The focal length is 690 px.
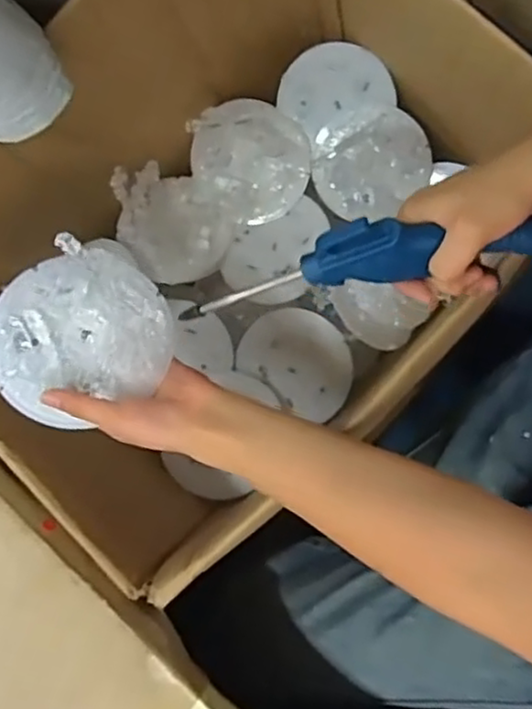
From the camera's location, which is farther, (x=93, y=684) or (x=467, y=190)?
(x=93, y=684)

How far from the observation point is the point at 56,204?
70.2 centimetres

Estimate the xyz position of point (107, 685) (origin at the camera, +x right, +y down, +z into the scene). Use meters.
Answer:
(-0.100, 0.213, 0.489)

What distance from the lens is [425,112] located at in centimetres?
71.5

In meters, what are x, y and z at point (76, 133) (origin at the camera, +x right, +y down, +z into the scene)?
(-0.180, -0.215, 0.665)

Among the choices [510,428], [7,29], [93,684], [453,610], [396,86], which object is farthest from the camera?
[396,86]

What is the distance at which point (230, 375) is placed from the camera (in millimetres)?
767

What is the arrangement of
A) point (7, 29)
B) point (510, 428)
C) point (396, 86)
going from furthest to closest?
point (396, 86) → point (510, 428) → point (7, 29)

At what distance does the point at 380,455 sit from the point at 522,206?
0.170m

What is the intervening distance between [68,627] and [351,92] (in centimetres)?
57.0

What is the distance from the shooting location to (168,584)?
1.638 feet

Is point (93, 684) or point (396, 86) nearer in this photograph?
point (93, 684)

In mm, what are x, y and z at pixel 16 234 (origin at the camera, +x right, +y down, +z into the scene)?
(-239, -120, 685)

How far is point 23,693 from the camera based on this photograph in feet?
1.626

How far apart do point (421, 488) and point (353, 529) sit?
0.156ft

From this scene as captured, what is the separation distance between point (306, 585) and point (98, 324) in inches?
11.91

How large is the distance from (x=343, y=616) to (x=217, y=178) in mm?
460

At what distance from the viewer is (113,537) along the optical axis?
2.053 feet

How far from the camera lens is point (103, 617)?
48.7 cm

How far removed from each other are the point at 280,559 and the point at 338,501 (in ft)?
0.903

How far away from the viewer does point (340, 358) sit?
75.8 centimetres

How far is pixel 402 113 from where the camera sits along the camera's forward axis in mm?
707
